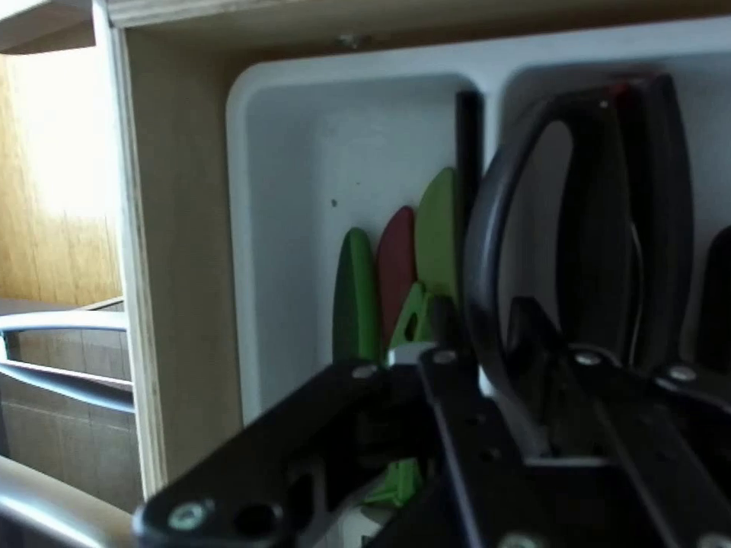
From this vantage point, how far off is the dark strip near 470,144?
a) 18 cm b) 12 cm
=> a
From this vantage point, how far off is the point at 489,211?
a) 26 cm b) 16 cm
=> b
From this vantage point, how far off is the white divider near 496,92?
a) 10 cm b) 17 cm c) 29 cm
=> b
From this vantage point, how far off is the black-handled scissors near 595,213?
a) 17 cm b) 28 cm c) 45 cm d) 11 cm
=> a
